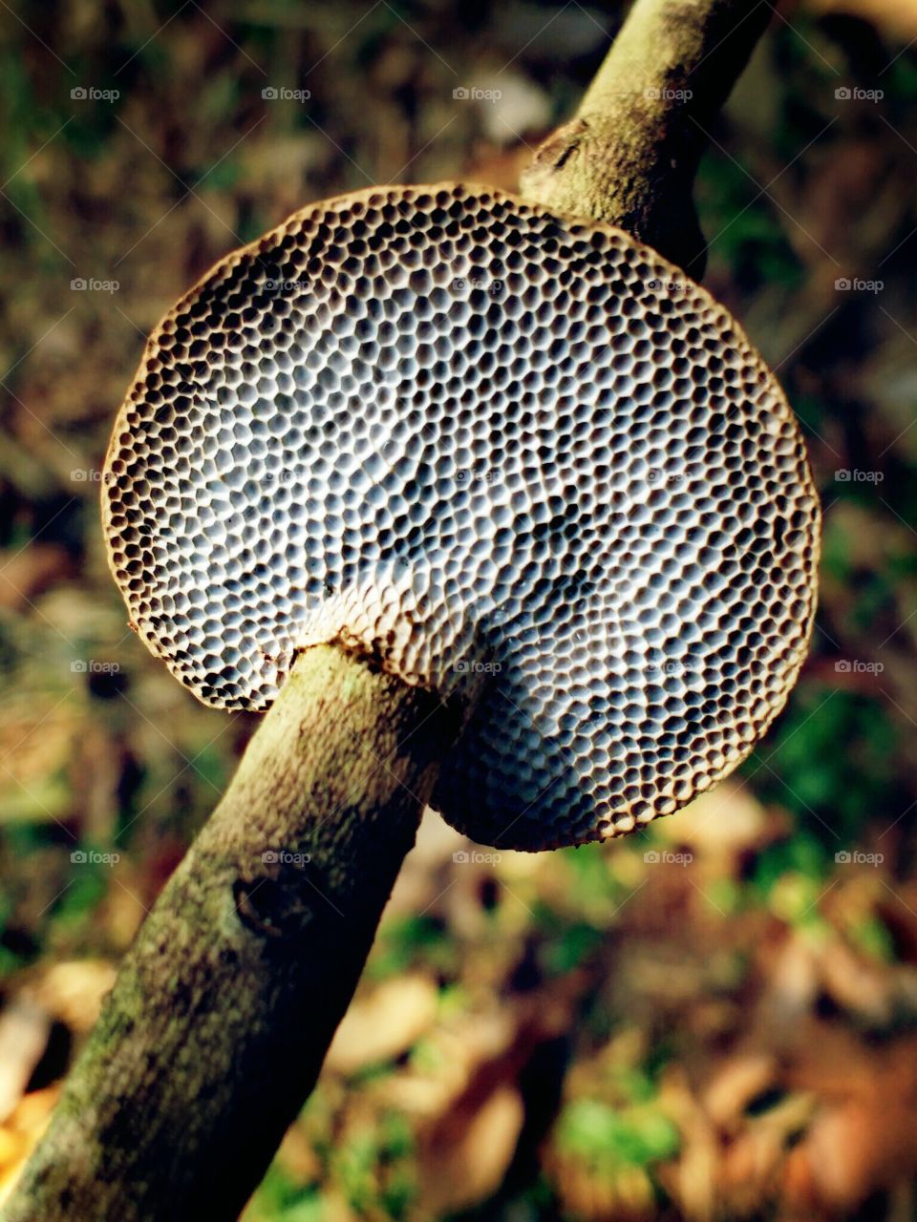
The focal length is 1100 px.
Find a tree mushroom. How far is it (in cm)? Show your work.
Location: (475, 500)
Opposite edges: (152, 339), (802, 657)
Span in the image = sqrt((802 - 152)^2 + (657 - 339)^2) = 724 px
True span ≈ 6.0 cm
Depth = focal length * true span / span in the image = 1100 * 6.0 / 724 = 9.1 cm
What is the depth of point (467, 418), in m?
0.088
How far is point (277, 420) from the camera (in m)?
0.091
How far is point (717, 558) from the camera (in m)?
0.092
